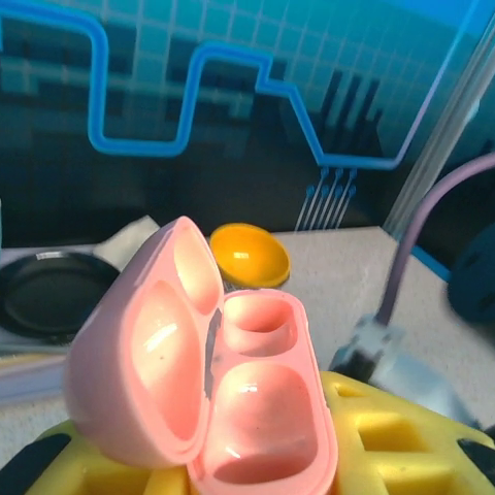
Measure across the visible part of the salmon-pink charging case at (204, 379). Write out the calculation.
Physical size ≈ 4.1 cm
Opposite edges: (100, 302), (333, 475)
Apparent size = √((333 − 100)² + (475 − 302)²) = 290 px
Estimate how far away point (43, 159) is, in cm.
47.9
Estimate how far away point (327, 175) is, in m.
0.742
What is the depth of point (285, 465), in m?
0.060
